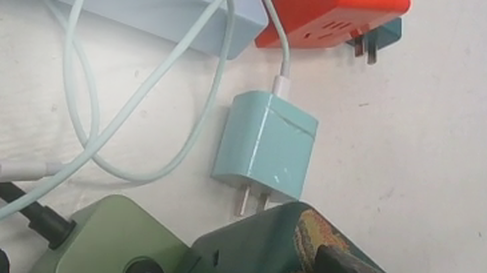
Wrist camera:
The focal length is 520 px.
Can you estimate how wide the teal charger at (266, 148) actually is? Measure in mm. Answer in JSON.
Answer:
{"estimate_mm": 43}
